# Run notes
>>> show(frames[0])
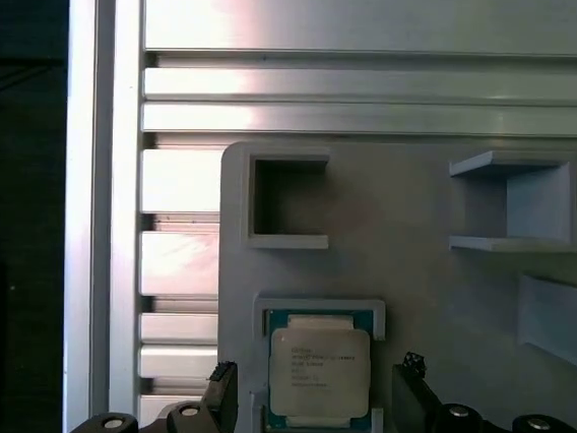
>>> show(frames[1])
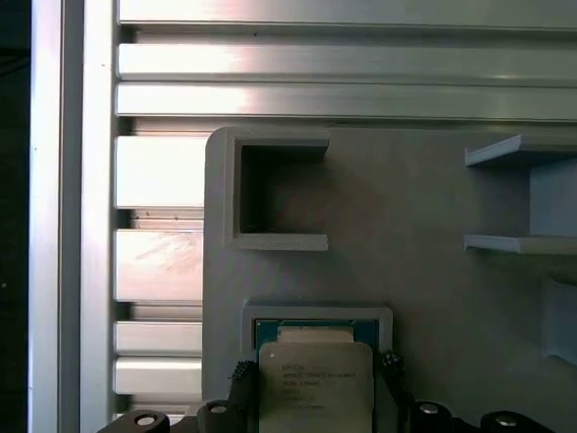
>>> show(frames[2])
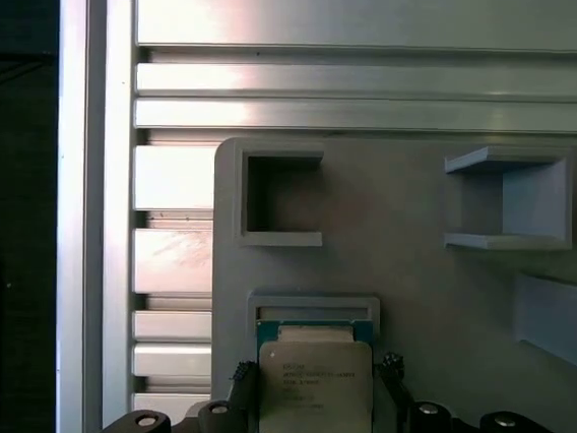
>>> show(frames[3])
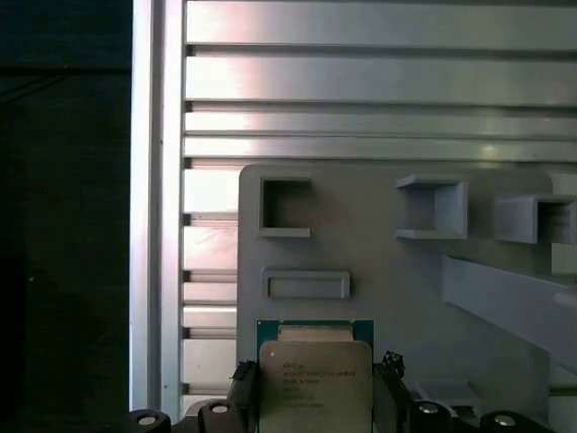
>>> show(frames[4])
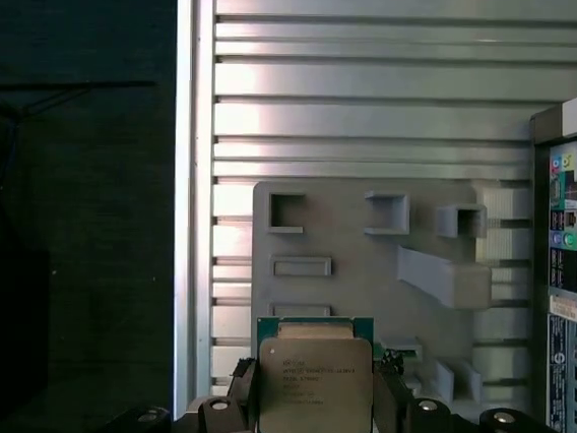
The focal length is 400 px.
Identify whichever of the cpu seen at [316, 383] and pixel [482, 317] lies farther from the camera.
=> pixel [482, 317]
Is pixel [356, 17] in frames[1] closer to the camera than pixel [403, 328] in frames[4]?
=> yes
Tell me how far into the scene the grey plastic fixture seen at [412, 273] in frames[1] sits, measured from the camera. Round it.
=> roughly 17 centimeters
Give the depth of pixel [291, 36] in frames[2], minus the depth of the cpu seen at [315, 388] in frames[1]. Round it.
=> 5 centimeters
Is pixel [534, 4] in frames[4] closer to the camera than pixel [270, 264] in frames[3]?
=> no
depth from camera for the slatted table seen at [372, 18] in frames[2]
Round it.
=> roughly 19 centimeters
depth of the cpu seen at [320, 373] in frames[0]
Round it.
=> roughly 17 centimeters
